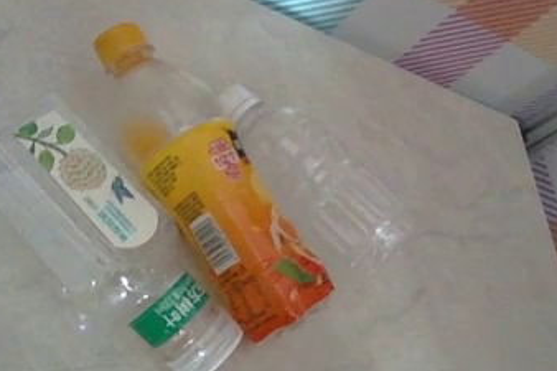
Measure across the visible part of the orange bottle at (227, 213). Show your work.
Actual span ~ 20.0 cm
Opposite edges: (109, 30), (295, 318)
Span in the image = sqrt((295 - 109)**2 + (318 - 30)**2) = 343 px
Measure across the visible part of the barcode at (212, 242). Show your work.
Actual span ~ 3.3 cm
Opposite edges: (198, 218), (228, 267)
Span in the image = sqrt((228 - 198)**2 + (267 - 218)**2) = 57 px
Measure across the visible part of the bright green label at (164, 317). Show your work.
Actual span ~ 3.7 cm
Opposite edges: (143, 337), (198, 287)
Span in the image = sqrt((198 - 143)**2 + (337 - 287)**2) = 74 px
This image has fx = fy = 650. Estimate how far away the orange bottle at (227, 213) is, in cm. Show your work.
Distance = focal length * actual span / span in the image = 650 * 20.0 / 343 = 37.9 cm
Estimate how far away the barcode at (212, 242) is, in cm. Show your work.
Distance = focal length * actual span / span in the image = 650 * 3.3 / 57 = 37.6 cm
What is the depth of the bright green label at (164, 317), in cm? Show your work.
Distance = focal length * actual span / span in the image = 650 * 3.7 / 74 = 32.5 cm
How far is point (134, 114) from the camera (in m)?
0.381
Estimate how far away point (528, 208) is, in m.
0.723
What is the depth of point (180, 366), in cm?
33.5
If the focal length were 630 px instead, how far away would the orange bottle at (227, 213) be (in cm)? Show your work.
Distance = focal length * actual span / span in the image = 630 * 20.0 / 343 = 36.7 cm
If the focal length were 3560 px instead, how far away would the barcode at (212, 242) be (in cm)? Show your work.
Distance = focal length * actual span / span in the image = 3560 * 3.3 / 57 = 206.1 cm
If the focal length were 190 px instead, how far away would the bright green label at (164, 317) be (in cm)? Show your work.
Distance = focal length * actual span / span in the image = 190 * 3.7 / 74 = 9.5 cm
